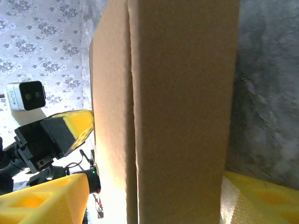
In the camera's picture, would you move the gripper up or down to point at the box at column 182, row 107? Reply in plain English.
Aiming the end effector at the box at column 182, row 107 requires, in the camera image, a move up.
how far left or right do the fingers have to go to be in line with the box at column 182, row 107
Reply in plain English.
The sideways correction needed to align the end effector with the box at column 182, row 107 is 0.010 meters to the right.
